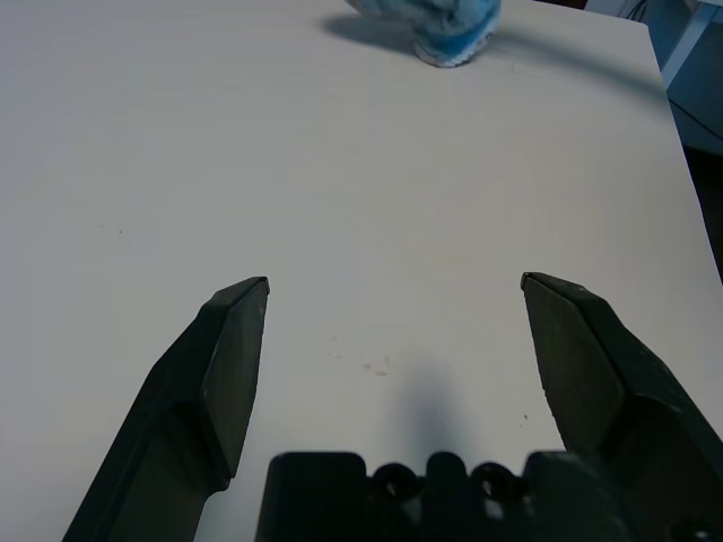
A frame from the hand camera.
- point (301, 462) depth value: 62 millimeters
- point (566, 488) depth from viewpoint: 58 millimeters
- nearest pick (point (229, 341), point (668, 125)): point (229, 341)
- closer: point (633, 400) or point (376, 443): point (633, 400)
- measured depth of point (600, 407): 81 millimeters
